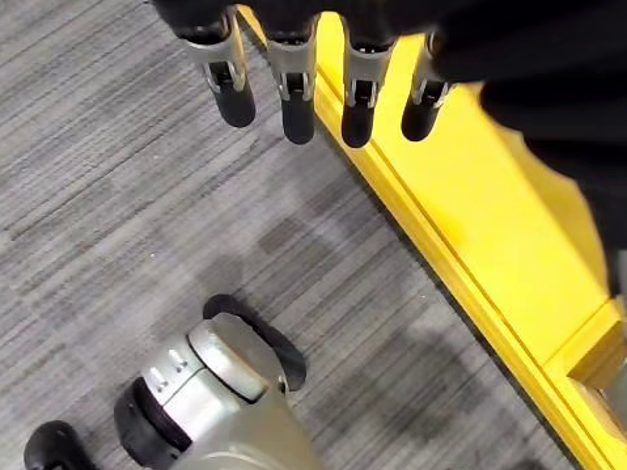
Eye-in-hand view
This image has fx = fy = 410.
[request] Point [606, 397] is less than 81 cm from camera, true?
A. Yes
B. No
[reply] A
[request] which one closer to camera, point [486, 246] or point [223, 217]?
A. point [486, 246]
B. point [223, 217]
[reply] A
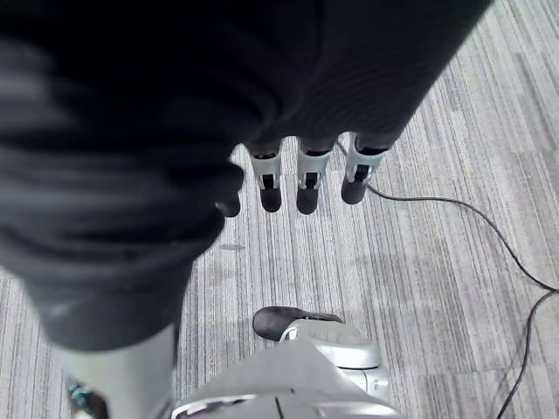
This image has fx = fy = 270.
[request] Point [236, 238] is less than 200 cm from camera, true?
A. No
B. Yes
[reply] B
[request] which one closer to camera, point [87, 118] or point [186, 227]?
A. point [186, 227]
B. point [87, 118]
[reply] B
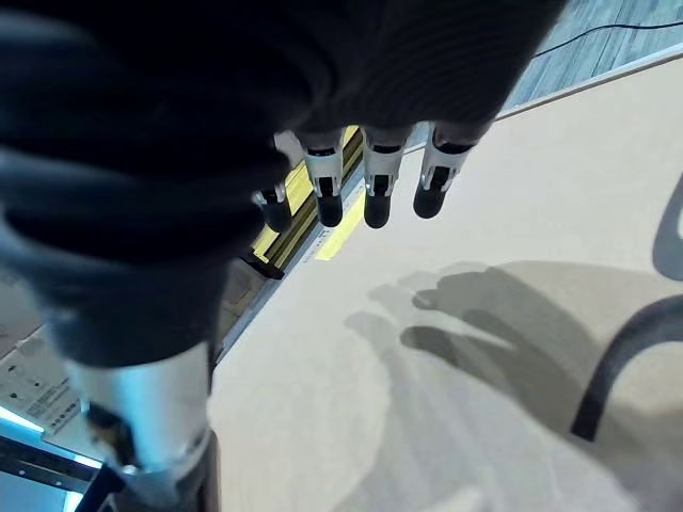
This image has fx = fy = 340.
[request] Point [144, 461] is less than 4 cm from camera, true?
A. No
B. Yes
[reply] A
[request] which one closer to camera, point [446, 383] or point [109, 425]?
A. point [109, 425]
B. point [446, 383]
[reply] A
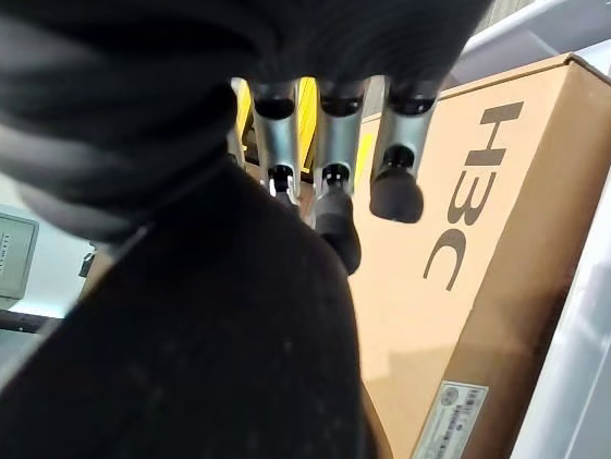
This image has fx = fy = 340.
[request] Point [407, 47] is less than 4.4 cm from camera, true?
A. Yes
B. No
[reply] B
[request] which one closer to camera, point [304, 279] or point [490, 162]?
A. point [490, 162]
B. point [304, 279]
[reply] B
